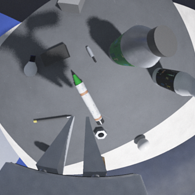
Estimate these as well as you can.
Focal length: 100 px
Camera-to-bulb at x=31, y=67 range?
175 millimeters
The block at x=55, y=55 — depth?
181 millimeters
Camera-to-plug at x=91, y=53 range?
196 millimeters
Tell me how far into the scene the point at x=48, y=94 sits, measured from the camera.
223 millimeters
